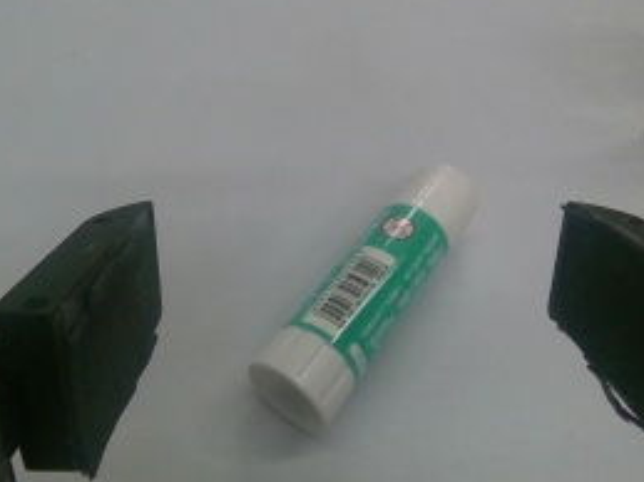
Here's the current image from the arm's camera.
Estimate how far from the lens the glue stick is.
0.136m
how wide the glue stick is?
0.022m
